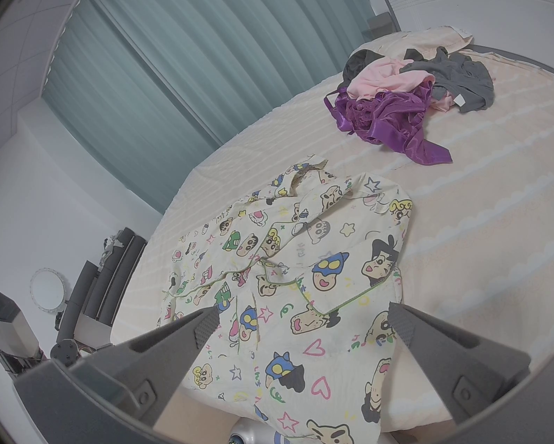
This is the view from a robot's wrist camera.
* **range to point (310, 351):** 6.2 inches
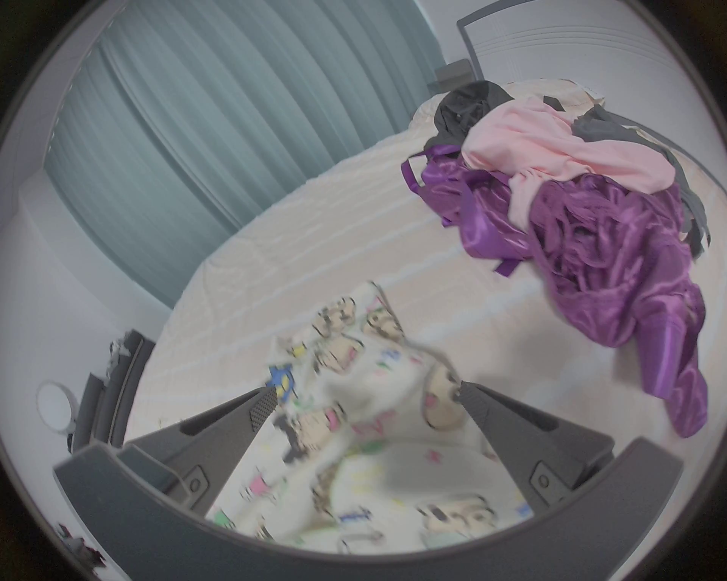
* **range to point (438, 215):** 9.5 inches
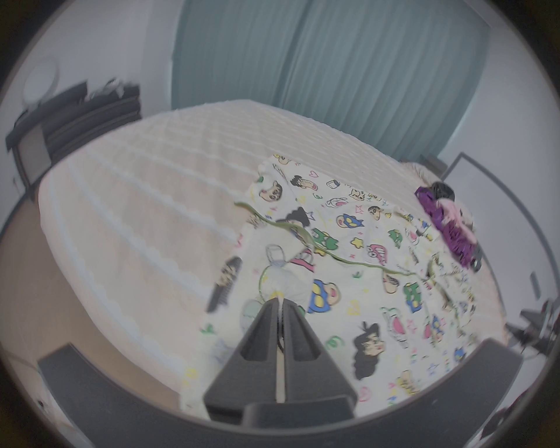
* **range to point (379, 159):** 31.2 inches
